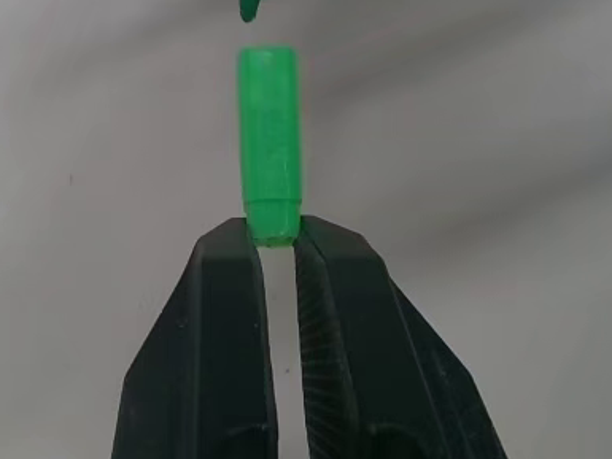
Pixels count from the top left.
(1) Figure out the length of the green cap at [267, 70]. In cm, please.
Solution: 3 centimetres.
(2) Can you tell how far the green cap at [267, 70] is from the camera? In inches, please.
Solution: 4 inches.
